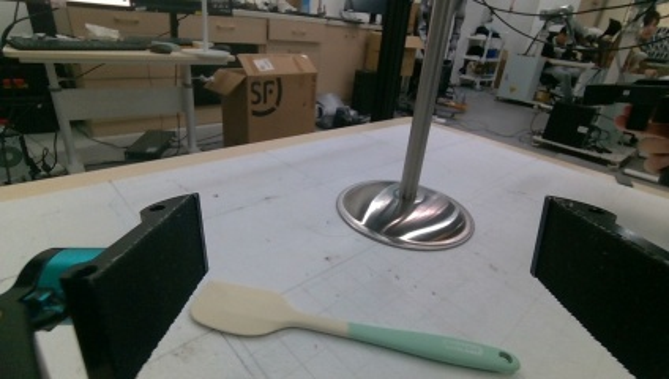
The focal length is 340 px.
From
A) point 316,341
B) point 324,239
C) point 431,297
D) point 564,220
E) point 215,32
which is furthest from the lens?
point 215,32

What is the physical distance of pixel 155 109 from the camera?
1.871 meters

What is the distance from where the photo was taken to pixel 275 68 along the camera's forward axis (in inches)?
76.44

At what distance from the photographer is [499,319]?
0.248 metres

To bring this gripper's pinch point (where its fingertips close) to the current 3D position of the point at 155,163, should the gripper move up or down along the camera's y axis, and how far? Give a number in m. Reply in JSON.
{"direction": "up", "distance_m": 0.041}

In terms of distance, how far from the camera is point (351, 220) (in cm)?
34.7

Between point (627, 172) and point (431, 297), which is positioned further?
point (627, 172)

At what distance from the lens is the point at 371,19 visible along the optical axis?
364.5cm

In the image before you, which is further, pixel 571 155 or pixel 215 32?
pixel 571 155

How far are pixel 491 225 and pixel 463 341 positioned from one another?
0.594 ft

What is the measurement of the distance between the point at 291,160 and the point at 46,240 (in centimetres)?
28.5

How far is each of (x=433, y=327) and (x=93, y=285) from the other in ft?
0.738

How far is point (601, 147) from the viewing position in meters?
3.012

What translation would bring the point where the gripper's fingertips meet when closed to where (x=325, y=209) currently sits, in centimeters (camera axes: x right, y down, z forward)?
(-1.9, 1.4, 25.6)

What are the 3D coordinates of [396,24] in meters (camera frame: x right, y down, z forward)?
(0.414, -1.101, 2.275)

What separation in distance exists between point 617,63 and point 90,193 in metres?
3.958

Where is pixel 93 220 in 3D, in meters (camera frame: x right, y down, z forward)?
(-0.219, 0.028, 0.309)

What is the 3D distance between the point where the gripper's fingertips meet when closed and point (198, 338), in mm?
158

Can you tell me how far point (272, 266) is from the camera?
0.277 m

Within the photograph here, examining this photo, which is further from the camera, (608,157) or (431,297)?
(608,157)

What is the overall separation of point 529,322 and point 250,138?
1867 millimetres

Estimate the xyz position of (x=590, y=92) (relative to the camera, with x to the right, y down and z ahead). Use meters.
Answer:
(0.294, -0.112, 0.390)

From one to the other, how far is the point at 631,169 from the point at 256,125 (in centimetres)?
296.3

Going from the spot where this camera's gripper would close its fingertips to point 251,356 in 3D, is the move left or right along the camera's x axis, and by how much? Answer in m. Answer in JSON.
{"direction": "left", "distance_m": 0.059}

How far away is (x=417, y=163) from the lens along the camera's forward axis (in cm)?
35.1

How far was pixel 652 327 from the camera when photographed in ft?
0.202

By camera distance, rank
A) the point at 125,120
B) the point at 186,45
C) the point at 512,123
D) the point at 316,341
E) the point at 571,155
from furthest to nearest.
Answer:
the point at 512,123 > the point at 571,155 > the point at 125,120 > the point at 186,45 > the point at 316,341
